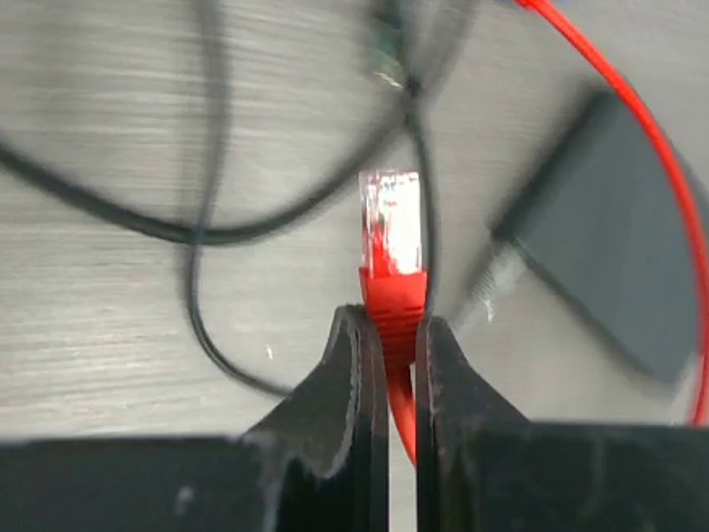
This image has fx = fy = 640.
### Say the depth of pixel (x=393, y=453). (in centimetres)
31.3 centimetres

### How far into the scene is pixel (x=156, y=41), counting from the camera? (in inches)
9.2 inches

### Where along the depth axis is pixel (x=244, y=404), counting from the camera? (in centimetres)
27.6 centimetres

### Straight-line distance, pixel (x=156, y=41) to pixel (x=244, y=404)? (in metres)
0.148 metres

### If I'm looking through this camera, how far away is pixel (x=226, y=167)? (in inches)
9.9 inches

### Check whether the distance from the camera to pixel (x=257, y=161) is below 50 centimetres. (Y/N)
Y

